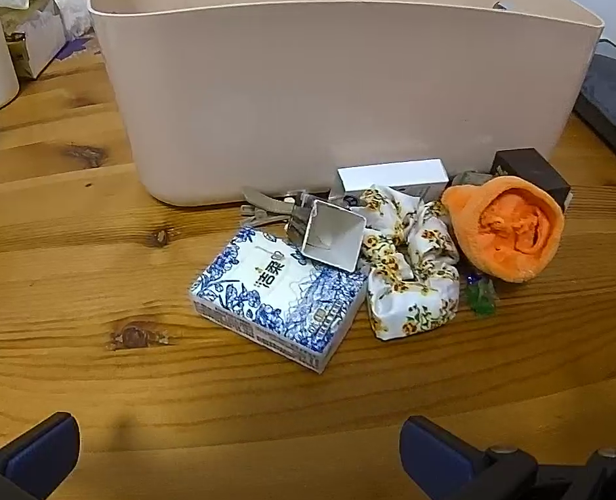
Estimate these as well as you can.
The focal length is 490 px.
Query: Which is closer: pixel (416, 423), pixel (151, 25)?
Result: pixel (416, 423)
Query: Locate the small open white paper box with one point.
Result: (331, 236)
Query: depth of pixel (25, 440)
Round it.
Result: ~10cm
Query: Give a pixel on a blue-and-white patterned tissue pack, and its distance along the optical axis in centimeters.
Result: (281, 303), 20cm
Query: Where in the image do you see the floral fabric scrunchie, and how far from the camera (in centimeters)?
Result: (412, 280), 22cm
